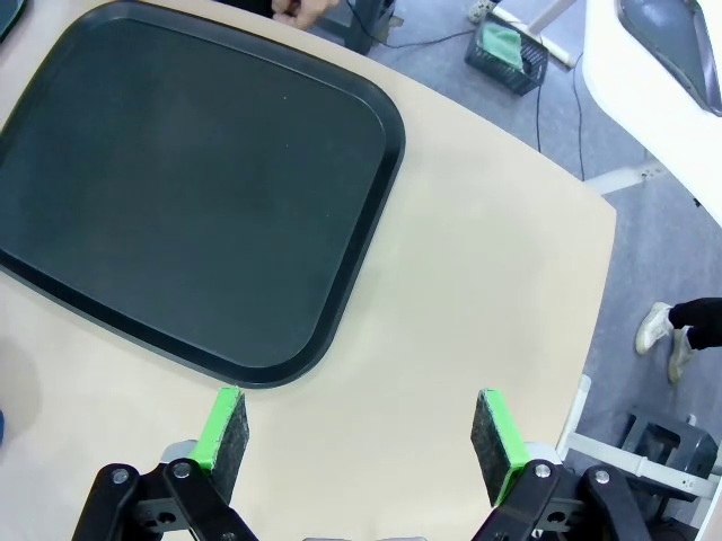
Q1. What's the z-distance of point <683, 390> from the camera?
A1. 1561 mm

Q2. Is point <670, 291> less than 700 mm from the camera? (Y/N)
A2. N

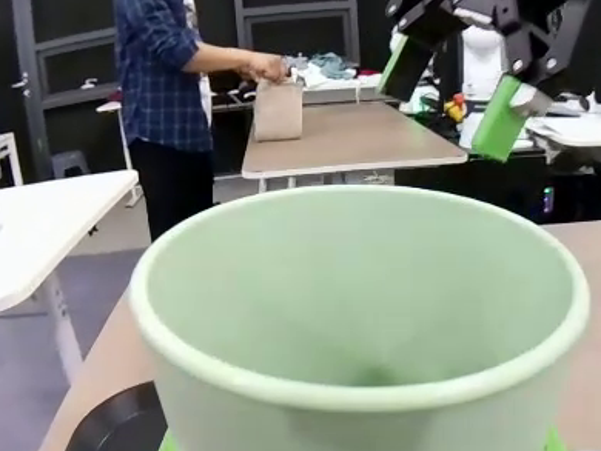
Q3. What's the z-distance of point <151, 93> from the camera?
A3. 1644 mm

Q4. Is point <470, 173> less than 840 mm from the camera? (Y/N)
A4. N

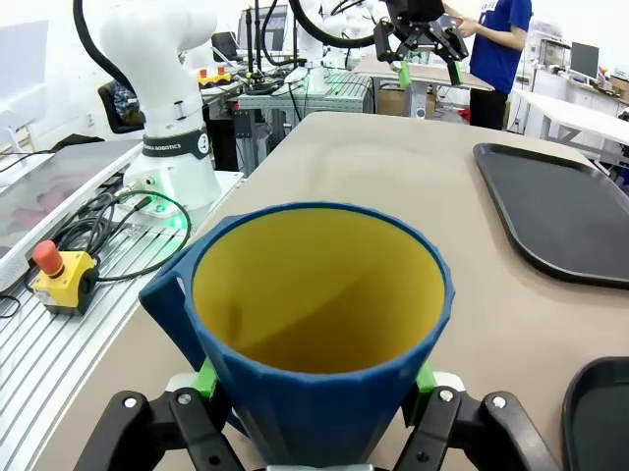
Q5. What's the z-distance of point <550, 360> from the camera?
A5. 205 mm

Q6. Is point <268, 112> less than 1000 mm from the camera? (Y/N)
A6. N

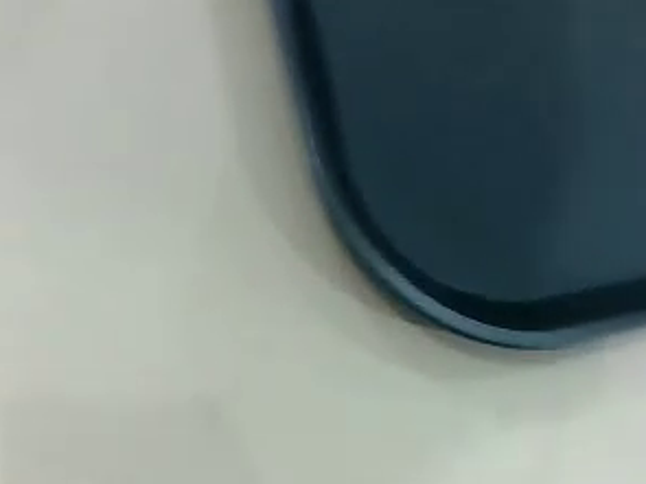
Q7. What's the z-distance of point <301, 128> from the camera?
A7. 195 mm

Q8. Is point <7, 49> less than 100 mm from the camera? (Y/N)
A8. N

